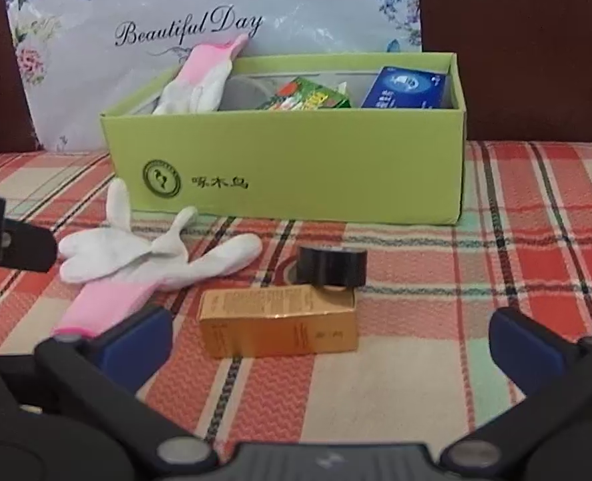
Q1. Find how much deeper the surface at 438,88 is than the surface at 215,357 in this image.
A1. approximately 4 inches

Q2. Compute the depth of the surface at 578,319 in camera coordinates.
A2. approximately 10 inches

Q3. From the camera, how far is the surface at 263,387?
A3. approximately 10 inches

Q4. Determine whether the surface at 259,263 or the surface at 467,29 is closer to the camera.
A4. the surface at 259,263

